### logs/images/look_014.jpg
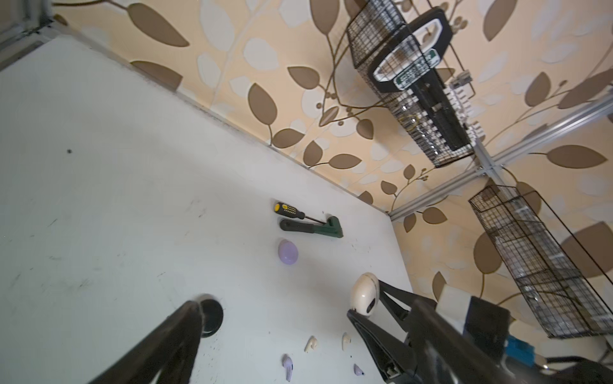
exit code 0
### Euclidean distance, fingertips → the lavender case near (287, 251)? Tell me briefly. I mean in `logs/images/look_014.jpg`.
398mm in a straight line.

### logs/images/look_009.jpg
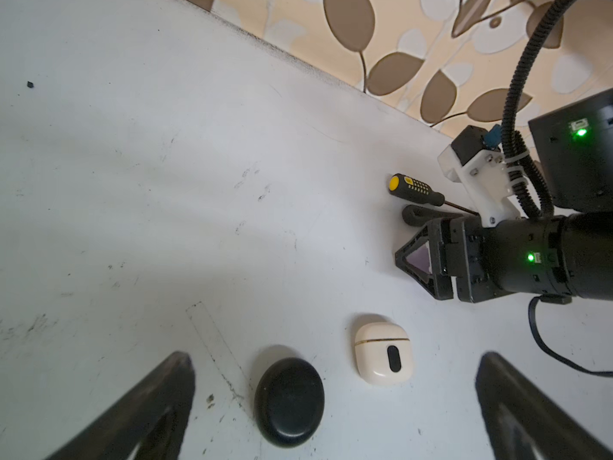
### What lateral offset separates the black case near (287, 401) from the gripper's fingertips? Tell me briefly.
Looks like 31mm left.

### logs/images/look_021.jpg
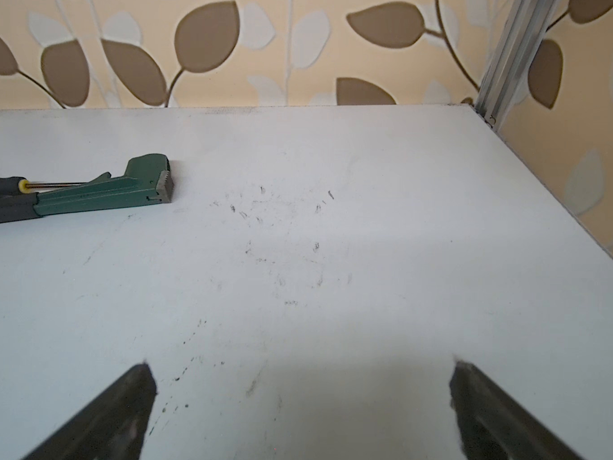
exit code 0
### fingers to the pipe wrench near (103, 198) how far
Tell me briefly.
Roughly 272mm.

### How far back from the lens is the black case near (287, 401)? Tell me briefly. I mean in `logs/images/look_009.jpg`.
Looks like 191mm.

